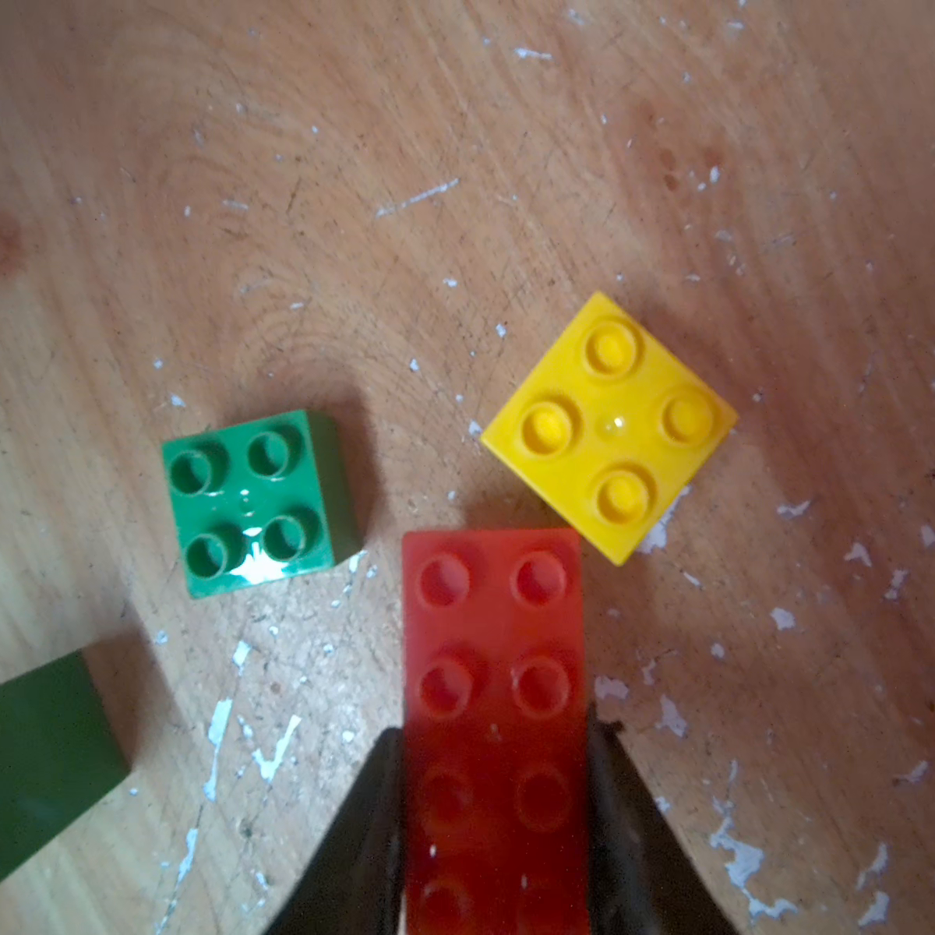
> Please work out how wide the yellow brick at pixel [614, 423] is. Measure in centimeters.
My estimate is 3.3 centimeters.
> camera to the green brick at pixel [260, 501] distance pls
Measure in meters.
About 0.106 meters from the camera.
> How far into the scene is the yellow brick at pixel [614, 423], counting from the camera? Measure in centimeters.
Its depth is about 9.4 centimeters.
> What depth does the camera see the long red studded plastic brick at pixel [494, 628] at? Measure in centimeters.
8.5 centimeters, roughly.
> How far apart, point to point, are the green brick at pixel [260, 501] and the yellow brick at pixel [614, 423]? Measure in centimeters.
It's about 7.1 centimeters.
